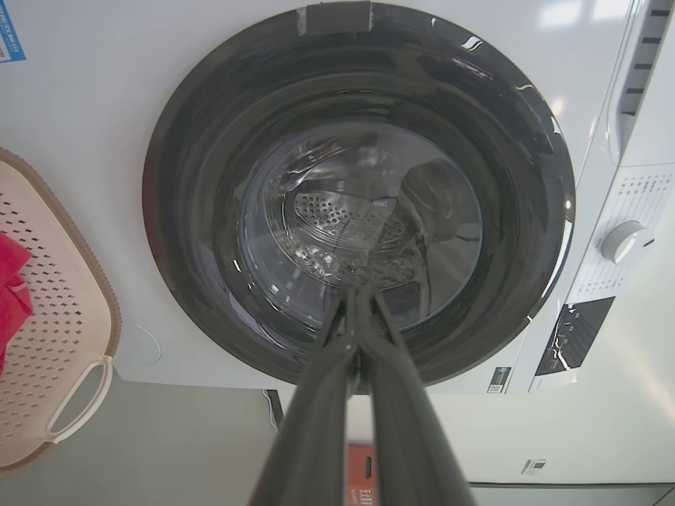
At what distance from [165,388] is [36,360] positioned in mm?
483

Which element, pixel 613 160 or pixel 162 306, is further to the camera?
pixel 162 306

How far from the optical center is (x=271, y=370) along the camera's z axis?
55.2cm

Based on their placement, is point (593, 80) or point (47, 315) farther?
point (47, 315)

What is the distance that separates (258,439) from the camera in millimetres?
1601

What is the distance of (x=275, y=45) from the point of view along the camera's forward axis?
0.348m

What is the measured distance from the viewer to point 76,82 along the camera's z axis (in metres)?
0.412

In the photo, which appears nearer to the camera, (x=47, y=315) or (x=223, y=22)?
(x=223, y=22)

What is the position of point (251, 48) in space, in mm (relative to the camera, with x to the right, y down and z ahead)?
(-84, -200, 352)

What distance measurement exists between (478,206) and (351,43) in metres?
0.228

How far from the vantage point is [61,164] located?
0.467 meters

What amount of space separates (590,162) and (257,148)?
1.333 ft

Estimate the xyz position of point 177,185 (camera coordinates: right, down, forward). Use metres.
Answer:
(-0.189, -0.079, 0.428)

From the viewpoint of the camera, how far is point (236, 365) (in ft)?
2.075

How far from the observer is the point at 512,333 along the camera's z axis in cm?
45.9

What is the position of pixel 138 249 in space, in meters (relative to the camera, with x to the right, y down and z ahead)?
(-0.287, -0.004, 0.522)

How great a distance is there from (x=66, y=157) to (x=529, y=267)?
605mm

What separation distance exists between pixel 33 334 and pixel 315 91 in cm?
51.4

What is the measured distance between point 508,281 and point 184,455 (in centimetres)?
101.7

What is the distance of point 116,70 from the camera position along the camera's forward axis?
40.0 centimetres

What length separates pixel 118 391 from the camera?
0.745 meters
